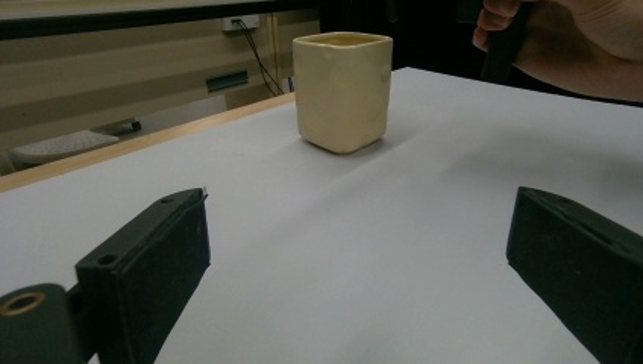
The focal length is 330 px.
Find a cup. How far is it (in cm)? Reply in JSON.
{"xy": [340, 58], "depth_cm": 29.1}
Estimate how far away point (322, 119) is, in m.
0.335
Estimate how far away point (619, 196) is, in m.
0.274
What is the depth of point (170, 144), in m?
0.386
